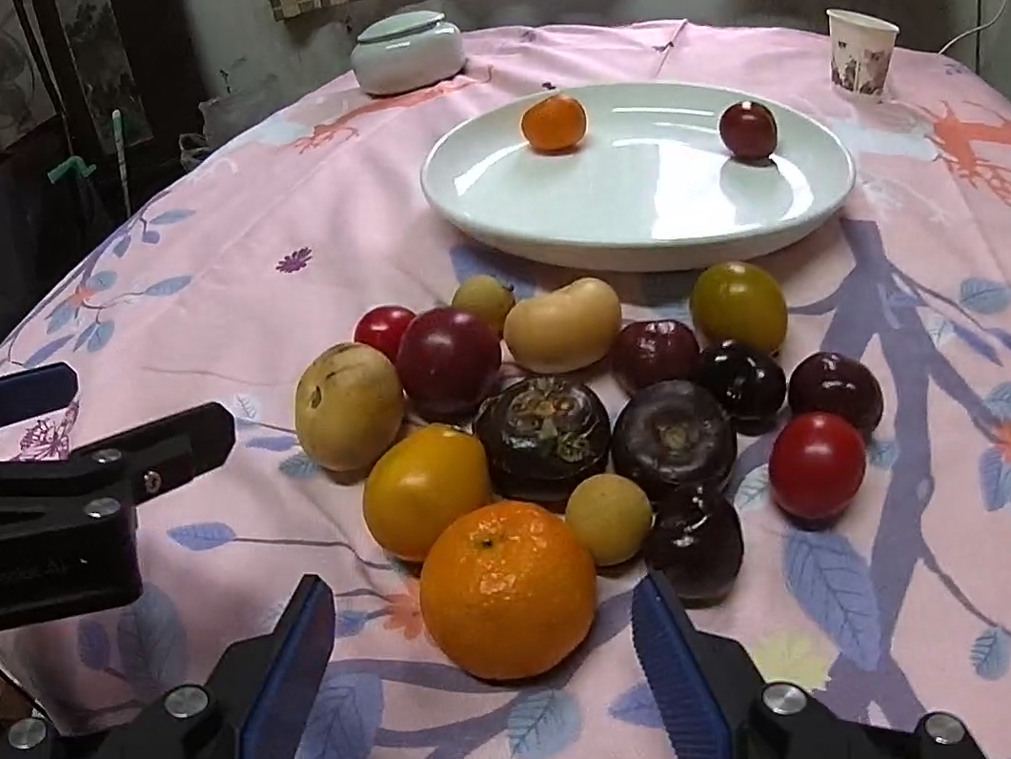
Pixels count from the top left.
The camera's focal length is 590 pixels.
Which direction, left or right, is a sideways-moving arm going if it passes over the tangerine at (507, 581) before the paper cup?
(A) right (B) left
(A) right
If someone meant to list the paper cup and the tangerine at (507, 581) from left to right but mistakenly went right to left, which would they name first, the tangerine at (507, 581) or the paper cup?
(A) the tangerine (B) the paper cup
(B) the paper cup
A robot reported the paper cup as the less distant object compared with the tangerine at (507, 581). Was that report accurate?
(A) yes (B) no
(B) no
